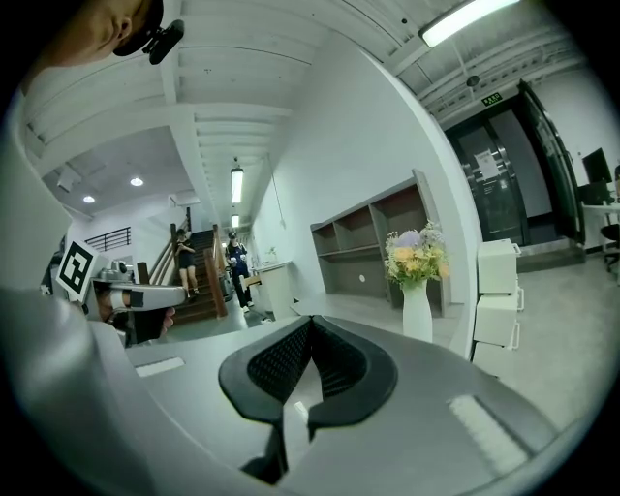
Q: What's farther from the viewpoint: point (316, 202) or point (234, 191)? Reply in plain English.
A: Of point (316, 202) and point (234, 191), the one farther from the camera is point (234, 191).
Q: Report the point-to-point distance between point (234, 191) and point (216, 184). Reply in plain English.
A: Point (234, 191) and point (216, 184) are 60 centimetres apart.
Q: distance from camera to point (265, 204)? Reply in plain English.
A: Judging by eye, point (265, 204) is 271 centimetres from the camera.
Q: What depth does the camera see point (216, 184) at? Reply in plain English.
A: In camera coordinates, point (216, 184) has a depth of 253 centimetres.
Q: For the log: distance between point (327, 206) and point (262, 138)? Reply in plain English.
A: The estimated distance from point (262, 138) to point (327, 206) is 168 centimetres.
Q: Check: point (327, 206) nearer than 200 centimetres to camera? (yes/no)
A: yes
